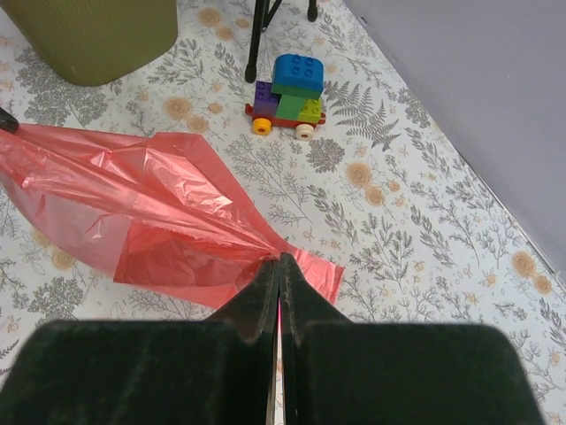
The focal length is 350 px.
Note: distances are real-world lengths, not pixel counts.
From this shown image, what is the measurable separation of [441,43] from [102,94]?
1.681 ft

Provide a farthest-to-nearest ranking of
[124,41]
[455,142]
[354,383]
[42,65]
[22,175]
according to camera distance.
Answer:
[455,142] > [42,65] > [124,41] > [22,175] > [354,383]

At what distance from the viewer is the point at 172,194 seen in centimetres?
15.9

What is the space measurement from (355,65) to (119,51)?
0.368m

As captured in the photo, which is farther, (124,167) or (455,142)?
(455,142)

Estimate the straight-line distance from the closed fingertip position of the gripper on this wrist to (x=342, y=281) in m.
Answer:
0.344

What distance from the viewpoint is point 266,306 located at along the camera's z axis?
0.089 meters

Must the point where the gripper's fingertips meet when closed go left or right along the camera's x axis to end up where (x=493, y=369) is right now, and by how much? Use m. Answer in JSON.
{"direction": "right", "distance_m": 0.020}

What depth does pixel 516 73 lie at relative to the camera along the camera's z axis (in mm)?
458

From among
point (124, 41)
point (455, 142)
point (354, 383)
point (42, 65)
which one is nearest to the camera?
point (354, 383)

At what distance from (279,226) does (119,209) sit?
1.090 ft

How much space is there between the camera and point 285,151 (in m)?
0.520

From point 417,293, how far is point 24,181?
18.54 inches

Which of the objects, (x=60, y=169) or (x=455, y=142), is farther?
(x=455, y=142)

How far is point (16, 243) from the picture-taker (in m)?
0.421

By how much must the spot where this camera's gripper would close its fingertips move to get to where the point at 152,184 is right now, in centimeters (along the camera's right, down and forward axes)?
(-5.9, -3.4, 1.1)

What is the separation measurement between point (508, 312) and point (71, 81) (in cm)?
71.5

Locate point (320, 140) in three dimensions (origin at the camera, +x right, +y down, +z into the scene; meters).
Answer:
(0.057, -0.117, 0.537)

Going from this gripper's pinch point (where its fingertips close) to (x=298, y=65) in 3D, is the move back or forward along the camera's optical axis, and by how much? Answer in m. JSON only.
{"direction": "forward", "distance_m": 0.265}

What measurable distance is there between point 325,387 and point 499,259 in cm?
59.7

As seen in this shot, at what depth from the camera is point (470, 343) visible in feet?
0.108

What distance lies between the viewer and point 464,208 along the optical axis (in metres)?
0.544

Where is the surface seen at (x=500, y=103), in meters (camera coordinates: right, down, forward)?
(0.313, -0.163, 0.495)

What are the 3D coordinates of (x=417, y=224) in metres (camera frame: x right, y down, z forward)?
(0.202, 0.012, 0.522)

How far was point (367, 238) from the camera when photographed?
50.1cm

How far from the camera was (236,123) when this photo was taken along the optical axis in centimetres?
52.1
